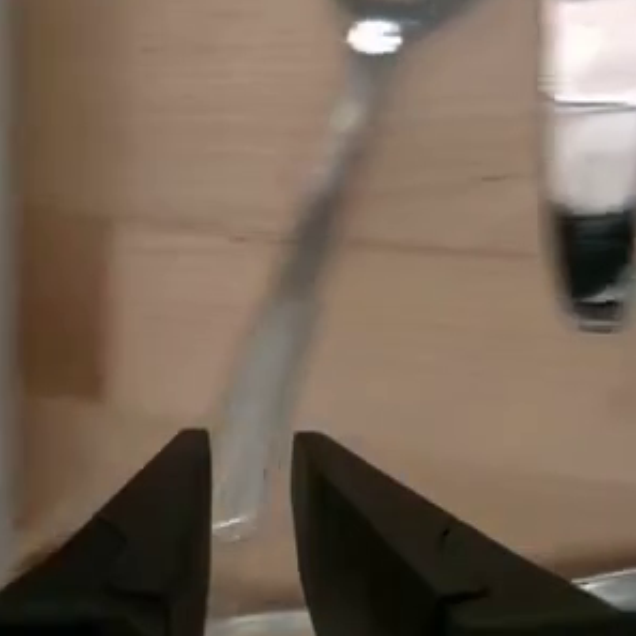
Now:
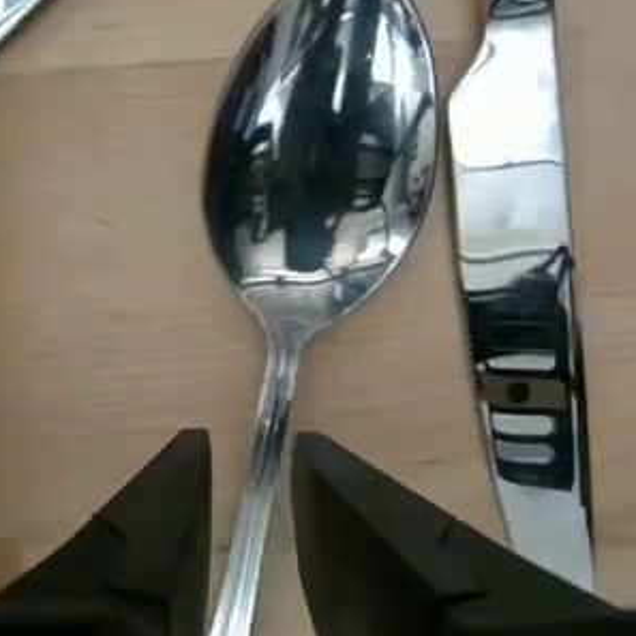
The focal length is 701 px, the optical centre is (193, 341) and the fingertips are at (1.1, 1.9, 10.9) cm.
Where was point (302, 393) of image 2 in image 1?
[383, 108]
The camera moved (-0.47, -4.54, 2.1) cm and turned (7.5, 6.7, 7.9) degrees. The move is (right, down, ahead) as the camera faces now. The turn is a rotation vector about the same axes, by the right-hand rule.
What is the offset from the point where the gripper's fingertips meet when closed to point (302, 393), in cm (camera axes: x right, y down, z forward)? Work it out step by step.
In image 1: (383, 108)
Lens distortion: small
Corrected for the turn = (383, 108) rotated by (-7.5, -6.7, -7.9) degrees = (267, 193)
Shift in y = 193 − 393 = -200 px
Pixels from centre = 193 − 341 = -148 px
Depth = (focal length × move down − pixels from centre × move ahead) ÷ shift = (701 × (-4.54) − (-148) × 2.1) ÷ (-200) = (-3182.54 − (-310.8)) ÷ (-200) = -2871.74 ÷ (-200) = 14.4 cm
Right of the camera = (x − centre x) × depth ÷ focal length = (302 − 193) × 14.4 ÷ 701 = 2.2 cm
Down from the camera = (y − centre y) × depth ÷ focal length = (393 − 341) × 14.4 ÷ 701 = 1.1 cm
From the fingertips = (right, down, depth) − fingertips = (2.2, 1.1, 14.4) − (1.1, 1.9, 10.9) = (1.1, -0.8, 3.5) cm
Between the fingers? no
